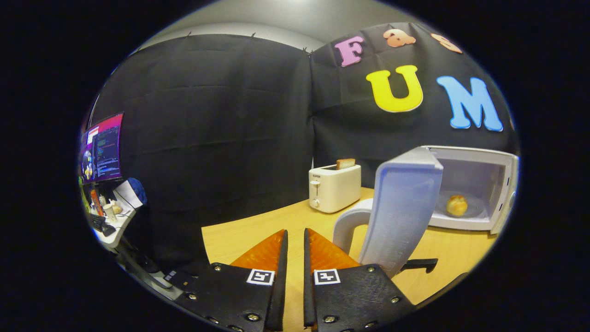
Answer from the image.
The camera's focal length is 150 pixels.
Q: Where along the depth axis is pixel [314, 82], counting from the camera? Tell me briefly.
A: Depth: 0.900 meters.
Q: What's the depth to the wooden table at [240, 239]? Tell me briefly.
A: Maybe 0.330 meters.
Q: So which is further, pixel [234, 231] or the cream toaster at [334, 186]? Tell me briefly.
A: The cream toaster at [334, 186] sits farther back.
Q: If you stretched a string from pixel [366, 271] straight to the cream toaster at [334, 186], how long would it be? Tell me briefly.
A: ~0.406 meters
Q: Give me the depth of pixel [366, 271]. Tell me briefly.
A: Approximately 0.059 meters.
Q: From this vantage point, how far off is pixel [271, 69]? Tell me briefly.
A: It's roughly 0.718 meters from the lens.
